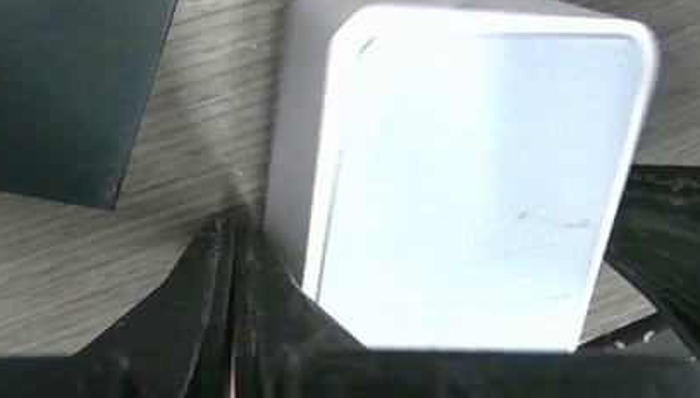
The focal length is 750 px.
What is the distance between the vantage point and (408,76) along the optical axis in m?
0.125

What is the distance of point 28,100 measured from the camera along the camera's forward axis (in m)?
0.097

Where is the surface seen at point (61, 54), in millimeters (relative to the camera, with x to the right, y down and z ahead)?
(-40, -20, 97)

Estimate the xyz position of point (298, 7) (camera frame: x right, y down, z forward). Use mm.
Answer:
(-9, -34, 131)

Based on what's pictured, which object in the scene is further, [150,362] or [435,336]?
[435,336]

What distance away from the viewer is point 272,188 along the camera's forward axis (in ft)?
0.477

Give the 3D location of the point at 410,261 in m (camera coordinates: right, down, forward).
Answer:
(0.011, 0.011, 0.142)

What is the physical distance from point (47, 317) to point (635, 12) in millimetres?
142

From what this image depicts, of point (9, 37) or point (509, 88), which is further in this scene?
point (509, 88)

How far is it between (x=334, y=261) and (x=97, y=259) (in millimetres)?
46

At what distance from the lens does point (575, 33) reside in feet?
0.444

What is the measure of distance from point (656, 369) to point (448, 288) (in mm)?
111

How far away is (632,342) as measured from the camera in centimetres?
22.4

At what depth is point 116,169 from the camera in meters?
0.107

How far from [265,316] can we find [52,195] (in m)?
0.037

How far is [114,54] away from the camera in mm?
100

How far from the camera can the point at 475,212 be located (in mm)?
143

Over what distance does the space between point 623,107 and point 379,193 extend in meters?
0.050

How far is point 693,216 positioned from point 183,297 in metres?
0.104

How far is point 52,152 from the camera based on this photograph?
10.2 cm

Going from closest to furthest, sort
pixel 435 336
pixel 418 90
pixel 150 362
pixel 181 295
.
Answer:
1. pixel 150 362
2. pixel 181 295
3. pixel 418 90
4. pixel 435 336

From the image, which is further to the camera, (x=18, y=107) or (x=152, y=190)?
(x=152, y=190)

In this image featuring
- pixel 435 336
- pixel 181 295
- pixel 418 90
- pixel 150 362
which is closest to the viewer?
pixel 150 362
